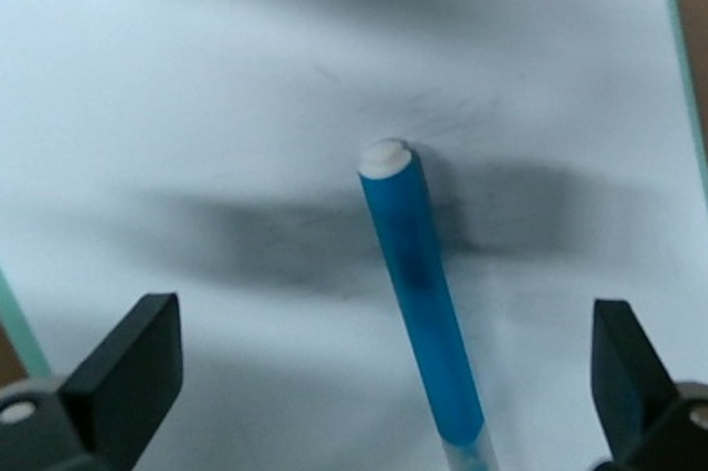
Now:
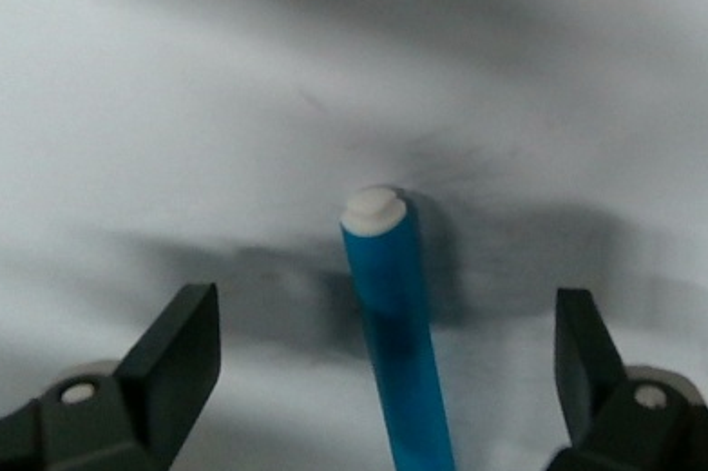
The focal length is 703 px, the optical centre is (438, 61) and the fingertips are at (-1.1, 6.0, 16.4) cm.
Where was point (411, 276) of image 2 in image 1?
[421, 215]
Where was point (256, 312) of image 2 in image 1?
[291, 256]
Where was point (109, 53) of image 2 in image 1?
[147, 40]
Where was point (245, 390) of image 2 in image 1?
[282, 333]
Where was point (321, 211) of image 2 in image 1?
[342, 163]
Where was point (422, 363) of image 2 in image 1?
[439, 294]
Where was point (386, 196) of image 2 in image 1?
[394, 147]
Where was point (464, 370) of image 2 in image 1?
[472, 290]
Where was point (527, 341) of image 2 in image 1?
[523, 264]
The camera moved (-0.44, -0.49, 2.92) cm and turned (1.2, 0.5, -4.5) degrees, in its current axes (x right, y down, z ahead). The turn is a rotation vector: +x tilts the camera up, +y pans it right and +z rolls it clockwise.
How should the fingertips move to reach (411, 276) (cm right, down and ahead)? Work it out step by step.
Same point in image 1: (421, 215)
Lens distortion: small
Without the rotation = (421, 215) rotated by (-1.2, -0.5, 4.5) degrees = (402, 228)
Disparity in y = 228 − 276 = -48 px
Pixels from centre = 228 − 61 = 167 px
Depth = (focal length × move down − pixels from centre × move ahead) / disparity = (703 × (-0.49) − 167 × 2.92) / (-48) = (-344.47 − 487.64) / (-48) = -832.11 / (-48) = 17.3 cm
Right of the camera = (x − centre x) × depth / focal length = (411 − 438) × 17.3 / 703 = -0.7 cm
Down from the camera = (y − centre y) × depth / focal length = (276 − 61) × 17.3 / 703 = 5.3 cm
From the fingertips = (right, down, depth) − fingertips = (-0.7, 5.3, 17.3) − (-1.1, 6.0, 16.4) = (0.4, -0.7, 0.9) cm
Would closing now pinch that exact spot? maybe
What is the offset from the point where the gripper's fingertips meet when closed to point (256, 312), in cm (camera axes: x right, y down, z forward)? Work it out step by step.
Same point in image 1: (291, 256)
Lens distortion: small
Without the rotation = (291, 256) rotated by (-1.2, -0.5, 4.5) degrees = (268, 260)
Disparity in y = 260 − 312 = -52 px
Pixels from centre = 260 − 61 = 199 px
Depth = (focal length × move down − pixels from centre × move ahead) / disparity = (703 × (-0.49) − 199 × 2.92) / (-52) = (-344.47 − 581.08) / (-52) = -925.55 / (-52) = 17.8 cm
Right of the camera = (x − centre x) × depth / focal length = (256 − 438) × 17.8 / 703 = -4.6 cm
Down from the camera = (y − centre y) × depth / focal length = (312 − 61) × 17.8 / 703 = 6.4 cm
From the fingertips = (right, down, depth) − fingertips = (-4.6, 6.4, 17.8) − (-1.1, 6.0, 16.4) = (-3.5, 0.4, 1.4) cm
Would closing now pinch that exact spot? maybe
